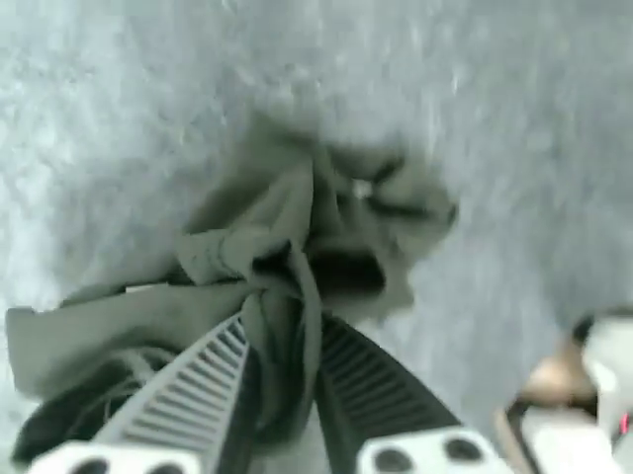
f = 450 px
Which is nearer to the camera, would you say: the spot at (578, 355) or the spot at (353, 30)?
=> The spot at (353, 30).
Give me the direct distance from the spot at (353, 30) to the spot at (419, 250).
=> 10.3 centimetres.
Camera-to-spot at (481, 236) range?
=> 21.4 centimetres.
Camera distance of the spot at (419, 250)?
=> 20.8 centimetres.
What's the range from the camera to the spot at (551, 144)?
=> 20.6 centimetres.
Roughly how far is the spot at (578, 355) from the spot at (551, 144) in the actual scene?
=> 10.7 centimetres.
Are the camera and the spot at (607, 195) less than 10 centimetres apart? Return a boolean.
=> False
